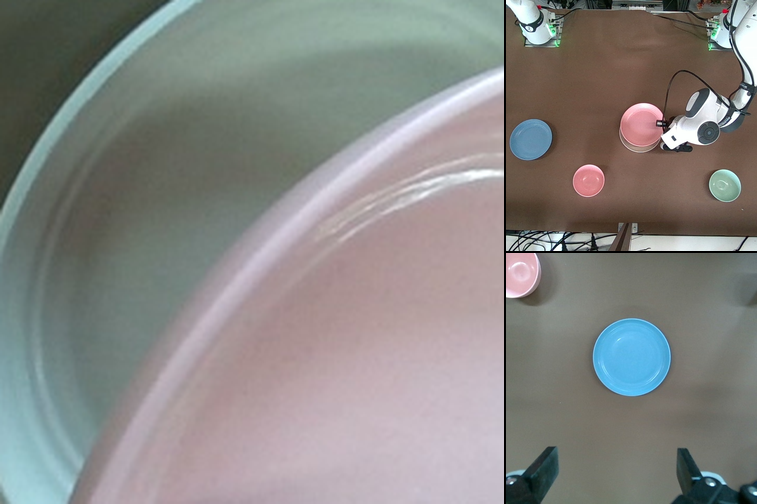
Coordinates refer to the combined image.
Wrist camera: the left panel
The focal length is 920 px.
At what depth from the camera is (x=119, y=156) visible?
0.22 meters

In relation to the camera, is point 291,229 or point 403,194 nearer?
point 291,229

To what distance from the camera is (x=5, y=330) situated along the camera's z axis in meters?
0.21

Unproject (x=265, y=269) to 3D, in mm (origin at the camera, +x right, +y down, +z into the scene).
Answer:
(1, 3, 129)

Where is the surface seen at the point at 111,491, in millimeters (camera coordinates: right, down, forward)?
(-21, 36, 135)

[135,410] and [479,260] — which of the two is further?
[479,260]

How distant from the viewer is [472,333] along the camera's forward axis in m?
0.18

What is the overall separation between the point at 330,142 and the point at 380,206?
3.74 inches

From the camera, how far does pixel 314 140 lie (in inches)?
9.62

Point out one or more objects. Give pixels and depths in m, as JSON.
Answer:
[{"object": "beige plate", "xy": [140, 271], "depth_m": 0.232}, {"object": "pink plate", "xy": [469, 486], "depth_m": 0.197}]

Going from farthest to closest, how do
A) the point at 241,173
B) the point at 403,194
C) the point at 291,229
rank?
the point at 241,173, the point at 403,194, the point at 291,229

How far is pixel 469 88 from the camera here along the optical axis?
0.455ft

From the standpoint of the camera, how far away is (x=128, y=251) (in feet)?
0.75

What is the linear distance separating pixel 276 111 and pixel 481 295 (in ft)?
0.27

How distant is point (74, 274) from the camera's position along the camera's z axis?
0.726 ft

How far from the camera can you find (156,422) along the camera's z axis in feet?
0.43

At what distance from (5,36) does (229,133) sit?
0.06m
